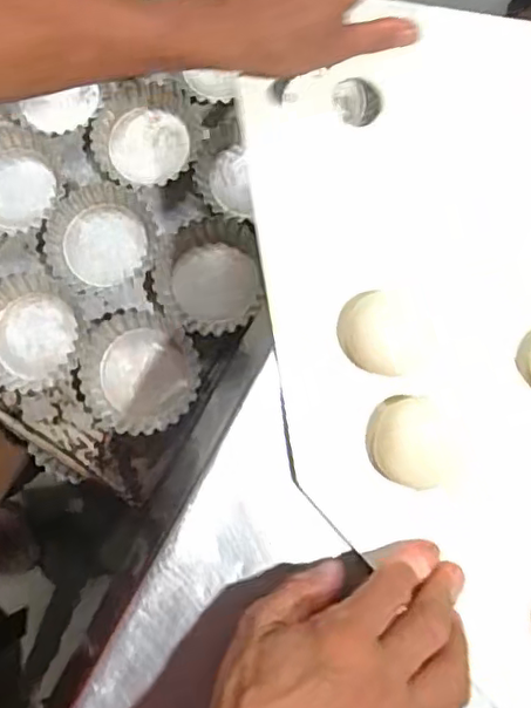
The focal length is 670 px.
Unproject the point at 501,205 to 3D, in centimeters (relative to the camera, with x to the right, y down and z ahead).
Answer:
(17.8, -11.7, 51.9)

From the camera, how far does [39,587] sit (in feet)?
3.789

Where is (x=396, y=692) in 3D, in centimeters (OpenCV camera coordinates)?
(5.9, 15.5, 36.0)

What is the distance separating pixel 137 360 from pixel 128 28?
30.9 cm

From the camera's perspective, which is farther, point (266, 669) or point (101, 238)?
point (101, 238)

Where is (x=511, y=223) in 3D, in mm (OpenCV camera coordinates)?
(185, -103, 520)

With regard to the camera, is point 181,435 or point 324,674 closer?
point 324,674

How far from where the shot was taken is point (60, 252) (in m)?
0.576

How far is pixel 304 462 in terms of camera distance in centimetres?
53.5

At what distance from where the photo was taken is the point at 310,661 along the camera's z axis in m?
0.359

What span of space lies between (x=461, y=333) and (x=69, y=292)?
32.3 centimetres

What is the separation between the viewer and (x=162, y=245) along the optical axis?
57.0 centimetres

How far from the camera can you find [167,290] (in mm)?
574

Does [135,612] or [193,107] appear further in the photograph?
[193,107]

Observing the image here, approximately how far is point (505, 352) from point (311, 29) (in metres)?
0.277

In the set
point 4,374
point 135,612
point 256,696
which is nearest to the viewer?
point 256,696

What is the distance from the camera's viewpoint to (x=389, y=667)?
36.1cm

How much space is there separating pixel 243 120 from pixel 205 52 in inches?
8.34

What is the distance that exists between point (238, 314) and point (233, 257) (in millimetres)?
51

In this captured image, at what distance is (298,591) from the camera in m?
0.394

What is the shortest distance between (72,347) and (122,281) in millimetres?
72

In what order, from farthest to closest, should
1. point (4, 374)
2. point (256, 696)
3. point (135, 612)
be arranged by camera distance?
point (4, 374), point (135, 612), point (256, 696)

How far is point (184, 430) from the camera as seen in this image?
57.7cm
